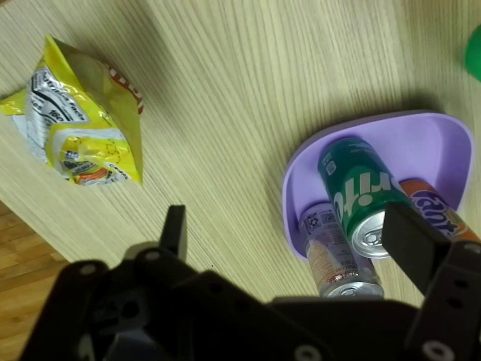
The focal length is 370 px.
Before I do anything, I need to know how wide the yellow chip bag is. Measure in centimetres. Round it. -> 10 centimeters
Give the 3D distance separating the purple tray at <431, 145> and the green Sprite can at <352, 185>. Measure in centimetres. Round it. -> 12 centimeters
how far the table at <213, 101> from the silver can at <335, 245>
Measure in centimetres. Round it. -> 18 centimeters
